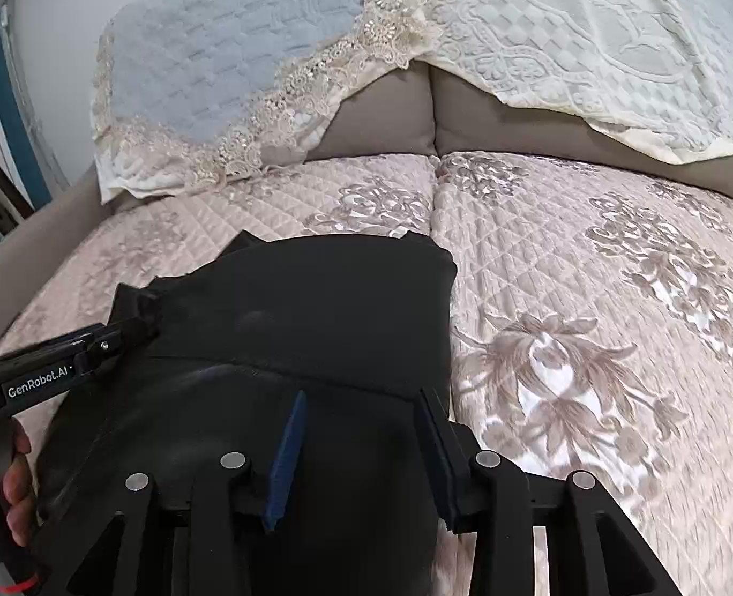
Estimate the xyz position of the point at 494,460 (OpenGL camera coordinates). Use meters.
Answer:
(0.033, -0.041, -0.073)

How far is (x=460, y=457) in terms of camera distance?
0.077 m

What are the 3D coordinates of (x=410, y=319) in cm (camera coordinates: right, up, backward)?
(2.0, -1.0, -15.0)

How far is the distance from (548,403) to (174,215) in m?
0.524

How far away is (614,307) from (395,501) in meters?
0.206

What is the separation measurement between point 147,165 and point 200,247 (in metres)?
0.338

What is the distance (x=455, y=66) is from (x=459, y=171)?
6.65 inches

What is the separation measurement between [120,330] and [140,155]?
541 mm

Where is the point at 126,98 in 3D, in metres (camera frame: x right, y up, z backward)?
(-0.482, 0.418, -0.446)

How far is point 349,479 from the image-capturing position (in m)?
0.104

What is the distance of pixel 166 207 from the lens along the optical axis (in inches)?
18.93

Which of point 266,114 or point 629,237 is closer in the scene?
point 629,237

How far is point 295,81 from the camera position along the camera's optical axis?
0.399 meters

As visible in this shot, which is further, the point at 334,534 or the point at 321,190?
the point at 321,190

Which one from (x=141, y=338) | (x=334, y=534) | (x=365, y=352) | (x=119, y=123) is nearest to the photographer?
(x=334, y=534)

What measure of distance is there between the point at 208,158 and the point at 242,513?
0.548 meters

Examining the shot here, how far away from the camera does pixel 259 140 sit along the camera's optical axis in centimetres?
44.7

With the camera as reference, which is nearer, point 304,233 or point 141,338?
point 141,338

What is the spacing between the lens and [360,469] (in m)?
0.106

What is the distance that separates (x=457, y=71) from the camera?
38.4cm

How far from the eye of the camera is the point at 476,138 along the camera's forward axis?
17.34 inches

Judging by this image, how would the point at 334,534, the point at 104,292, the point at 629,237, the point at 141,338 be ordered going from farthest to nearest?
the point at 104,292 > the point at 629,237 > the point at 141,338 > the point at 334,534

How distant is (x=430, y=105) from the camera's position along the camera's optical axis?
0.451 meters
